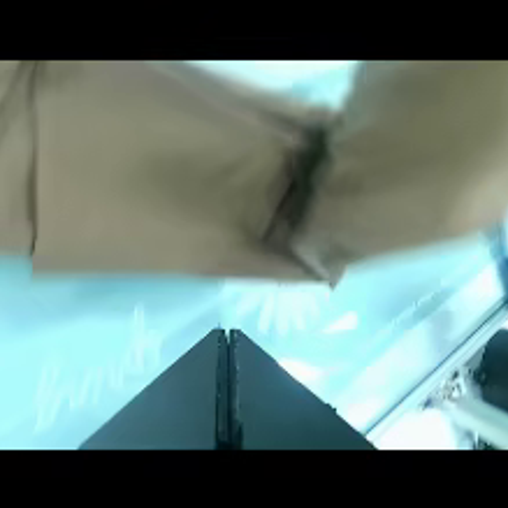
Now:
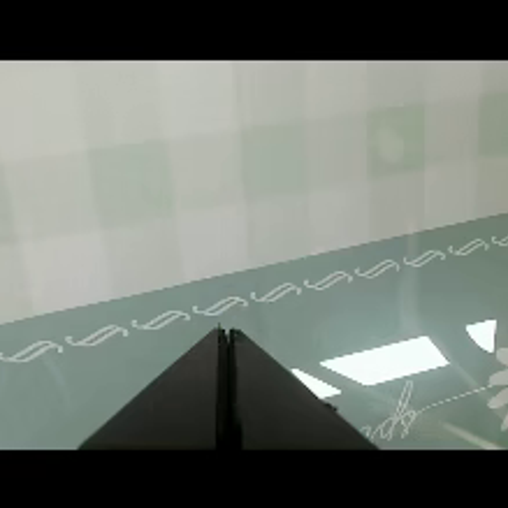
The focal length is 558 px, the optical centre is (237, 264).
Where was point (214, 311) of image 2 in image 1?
out of view
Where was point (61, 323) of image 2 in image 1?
out of view
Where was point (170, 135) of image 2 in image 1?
out of view
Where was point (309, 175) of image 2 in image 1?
out of view
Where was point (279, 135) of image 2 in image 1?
out of view
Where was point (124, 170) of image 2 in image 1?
out of view
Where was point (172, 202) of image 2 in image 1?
out of view
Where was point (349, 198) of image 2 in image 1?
out of view
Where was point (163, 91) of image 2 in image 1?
out of view
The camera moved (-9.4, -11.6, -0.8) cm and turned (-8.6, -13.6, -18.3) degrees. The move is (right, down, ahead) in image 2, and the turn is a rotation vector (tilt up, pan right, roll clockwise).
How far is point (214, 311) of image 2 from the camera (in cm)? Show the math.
In image 1: out of view, so can't triangulate
Depth: about 31.7 cm
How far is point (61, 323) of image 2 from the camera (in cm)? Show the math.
In image 1: out of view, so can't triangulate
Depth: about 29.0 cm
